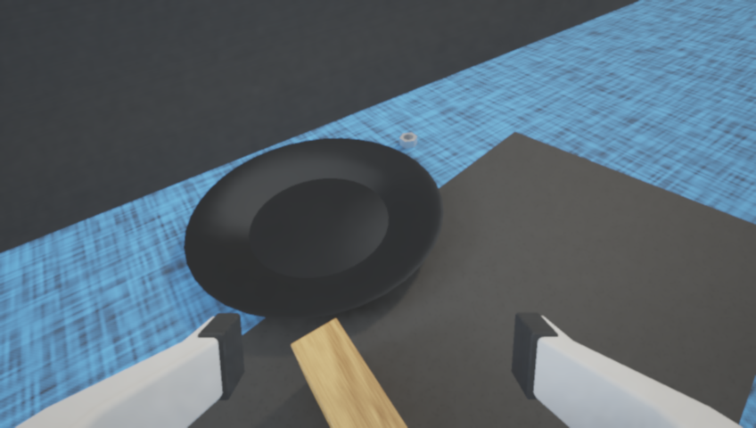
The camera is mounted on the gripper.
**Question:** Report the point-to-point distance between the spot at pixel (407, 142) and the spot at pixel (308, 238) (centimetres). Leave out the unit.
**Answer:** 15.2

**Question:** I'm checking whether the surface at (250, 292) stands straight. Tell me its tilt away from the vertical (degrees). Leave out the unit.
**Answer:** 67

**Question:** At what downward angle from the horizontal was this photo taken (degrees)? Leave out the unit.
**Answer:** 43

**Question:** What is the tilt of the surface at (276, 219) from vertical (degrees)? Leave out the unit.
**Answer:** 90

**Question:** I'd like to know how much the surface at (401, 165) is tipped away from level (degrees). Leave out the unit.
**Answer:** 23

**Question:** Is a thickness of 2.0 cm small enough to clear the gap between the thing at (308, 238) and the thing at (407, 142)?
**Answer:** yes

